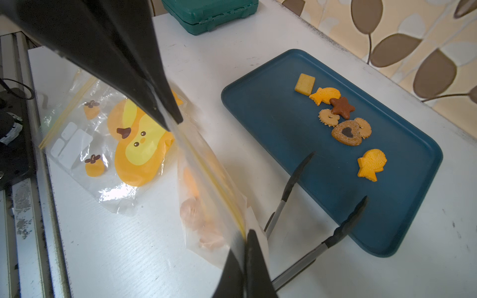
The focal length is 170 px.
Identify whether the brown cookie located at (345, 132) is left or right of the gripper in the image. right
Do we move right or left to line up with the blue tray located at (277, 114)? right
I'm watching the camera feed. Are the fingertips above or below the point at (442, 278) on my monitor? above
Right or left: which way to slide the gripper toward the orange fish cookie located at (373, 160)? right
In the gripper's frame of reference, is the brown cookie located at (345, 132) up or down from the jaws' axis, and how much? down 34 mm
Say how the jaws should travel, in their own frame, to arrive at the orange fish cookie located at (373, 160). right 230 mm, then down 65 mm, then forward 193 mm
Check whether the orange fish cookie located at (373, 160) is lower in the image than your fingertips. no
